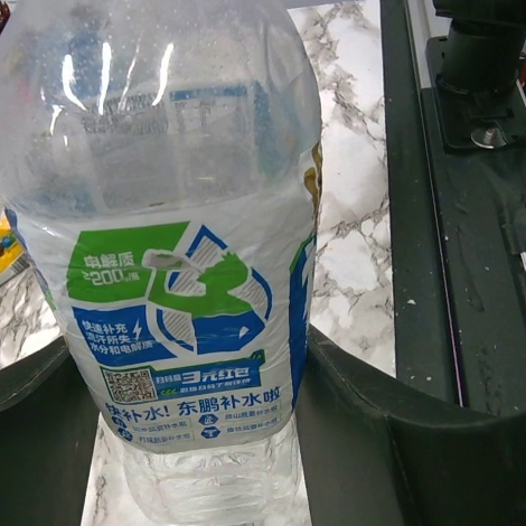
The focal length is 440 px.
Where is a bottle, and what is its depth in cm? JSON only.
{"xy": [151, 124], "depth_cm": 6.8}
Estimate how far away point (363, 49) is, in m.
0.52
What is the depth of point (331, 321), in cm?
30.4
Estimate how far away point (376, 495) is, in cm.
6.7
